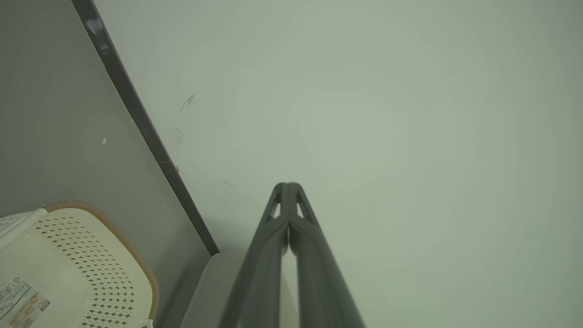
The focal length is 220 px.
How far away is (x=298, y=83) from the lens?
1.638 feet

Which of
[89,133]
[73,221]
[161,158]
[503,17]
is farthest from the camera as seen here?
[161,158]

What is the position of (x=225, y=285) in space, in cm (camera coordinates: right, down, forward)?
(-17.3, 34.1, 59.2)

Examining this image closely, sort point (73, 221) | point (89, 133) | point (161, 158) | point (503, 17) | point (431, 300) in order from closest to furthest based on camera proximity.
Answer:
point (73, 221) < point (503, 17) < point (89, 133) < point (161, 158) < point (431, 300)

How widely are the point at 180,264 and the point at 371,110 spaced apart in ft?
2.389

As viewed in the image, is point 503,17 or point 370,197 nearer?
point 503,17

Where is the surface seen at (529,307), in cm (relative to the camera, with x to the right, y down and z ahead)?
(98.6, 61.2, 84.3)

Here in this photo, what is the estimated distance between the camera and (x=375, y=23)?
0.423 meters

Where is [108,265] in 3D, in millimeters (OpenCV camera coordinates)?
(-323, 190, 382)

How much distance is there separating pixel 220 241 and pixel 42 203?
0.543m

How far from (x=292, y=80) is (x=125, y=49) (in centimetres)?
38.6

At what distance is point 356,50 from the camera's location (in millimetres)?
452

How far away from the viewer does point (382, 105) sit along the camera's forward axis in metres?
0.504

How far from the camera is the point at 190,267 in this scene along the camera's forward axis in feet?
2.470

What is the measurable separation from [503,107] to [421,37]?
0.253 metres

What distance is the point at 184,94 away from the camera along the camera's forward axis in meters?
0.537

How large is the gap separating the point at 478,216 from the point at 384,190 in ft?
0.963

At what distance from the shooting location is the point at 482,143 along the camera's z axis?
1.699 feet

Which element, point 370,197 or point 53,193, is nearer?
point 53,193

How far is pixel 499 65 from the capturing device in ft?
1.407

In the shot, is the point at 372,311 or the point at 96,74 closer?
the point at 96,74

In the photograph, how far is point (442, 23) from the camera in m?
0.407

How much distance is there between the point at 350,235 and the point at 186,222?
1.805 feet
